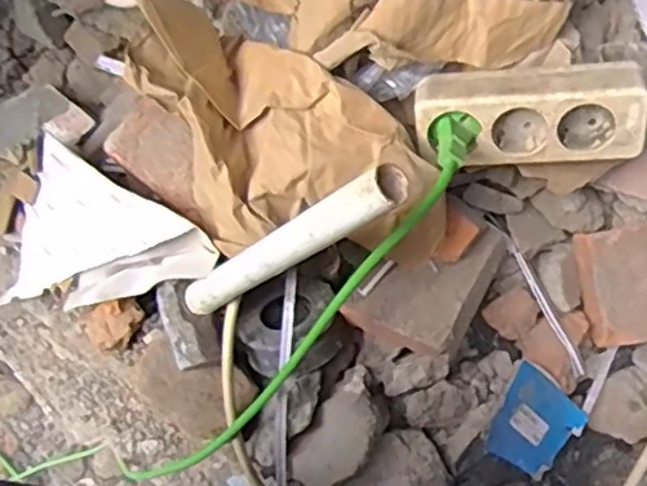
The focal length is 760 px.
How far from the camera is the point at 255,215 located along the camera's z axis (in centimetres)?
54.0

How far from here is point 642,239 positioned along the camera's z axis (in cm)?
61.6

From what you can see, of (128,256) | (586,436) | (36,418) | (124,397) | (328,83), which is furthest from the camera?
(36,418)

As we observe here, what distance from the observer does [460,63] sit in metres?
0.543

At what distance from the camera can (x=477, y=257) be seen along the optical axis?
60.3 centimetres

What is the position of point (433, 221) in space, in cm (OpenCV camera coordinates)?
(7.9, -1.5, 54.6)

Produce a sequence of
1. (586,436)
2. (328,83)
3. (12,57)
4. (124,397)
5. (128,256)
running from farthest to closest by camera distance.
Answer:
(124,397), (12,57), (586,436), (128,256), (328,83)

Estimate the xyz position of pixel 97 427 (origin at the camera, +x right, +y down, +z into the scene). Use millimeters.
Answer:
(-275, 224, 944)

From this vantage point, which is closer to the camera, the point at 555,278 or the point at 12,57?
the point at 555,278

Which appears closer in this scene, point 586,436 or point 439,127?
point 439,127

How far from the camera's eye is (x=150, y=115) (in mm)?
581

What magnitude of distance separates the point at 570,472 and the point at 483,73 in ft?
1.133

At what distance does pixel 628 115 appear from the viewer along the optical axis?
1.638ft

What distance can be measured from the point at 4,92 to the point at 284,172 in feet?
1.129

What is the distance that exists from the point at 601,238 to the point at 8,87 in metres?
0.548

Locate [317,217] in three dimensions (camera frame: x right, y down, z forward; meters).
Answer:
(-0.004, -0.015, 0.447)

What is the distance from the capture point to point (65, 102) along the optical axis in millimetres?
679

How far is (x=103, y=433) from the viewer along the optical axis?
3.093 feet

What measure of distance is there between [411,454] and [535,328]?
15.1cm

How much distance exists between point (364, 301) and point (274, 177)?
0.143 meters

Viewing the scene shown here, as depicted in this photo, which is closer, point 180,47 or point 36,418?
point 180,47

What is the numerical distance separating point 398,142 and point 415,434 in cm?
25.4

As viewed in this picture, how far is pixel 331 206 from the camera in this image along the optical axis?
436mm
